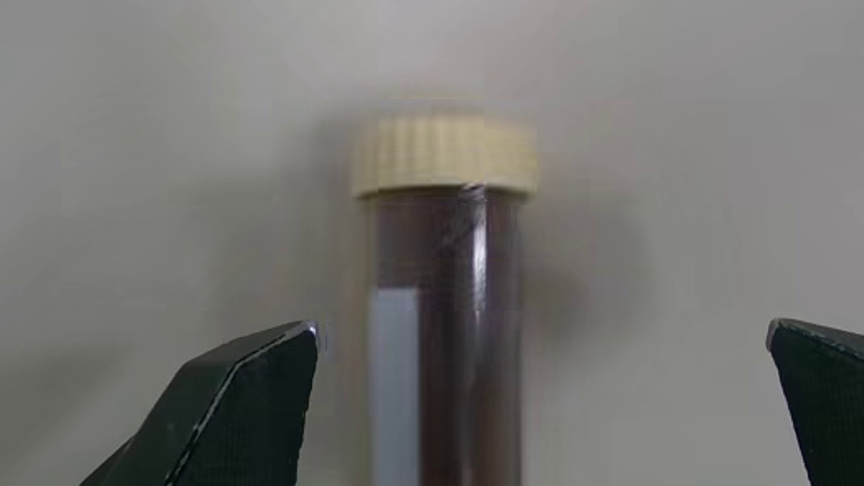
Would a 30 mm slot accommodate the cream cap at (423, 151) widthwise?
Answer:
yes
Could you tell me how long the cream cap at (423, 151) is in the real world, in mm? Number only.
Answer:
34
